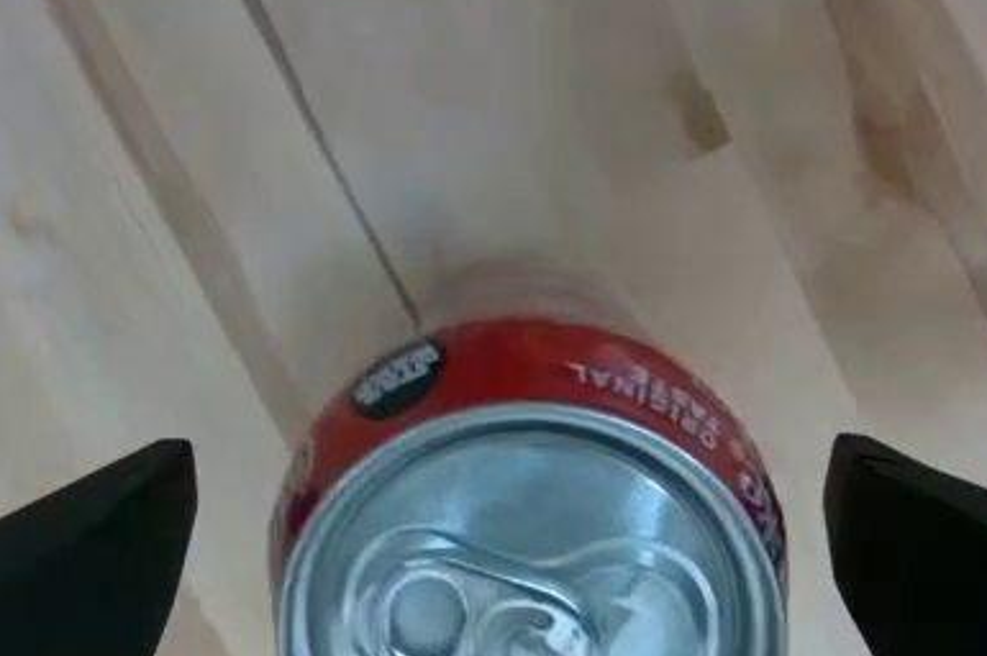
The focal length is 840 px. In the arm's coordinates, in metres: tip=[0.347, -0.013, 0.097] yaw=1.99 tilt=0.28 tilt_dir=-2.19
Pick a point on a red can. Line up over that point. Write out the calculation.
Red can: pixel (524, 616)
Going straight down, the gripper lands at: (520, 485)
Error right in the image: about 0.002 m
Error up in the image: about -0.008 m
Image right, in the arm's axes = (cos(yaw), sin(yaw)) = (cos(1.99), sin(1.99)) = (-0.407, 0.913)
Image up, in the arm's axes = (-sin(yaw), cos(yaw)) = (-0.913, -0.407)
Move = error right * image right + error up * image up = 0.002 * (-0.407, 0.913) + (-0.008) * (-0.913, -0.407) = (0.006, 0.005) m
Target = tip + move = (0.347, -0.013) + (0.006, 0.005) = (0.353, -0.008) m
Length of the move = sqrt(0.006^2 + 0.005^2) = 0.008 m
Lined up to begin with (within 0.02 m)? 0.008 < 0.02, so yes
